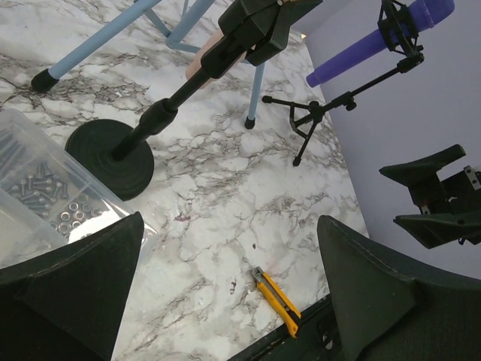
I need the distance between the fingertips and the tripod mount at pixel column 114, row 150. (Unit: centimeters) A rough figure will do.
26
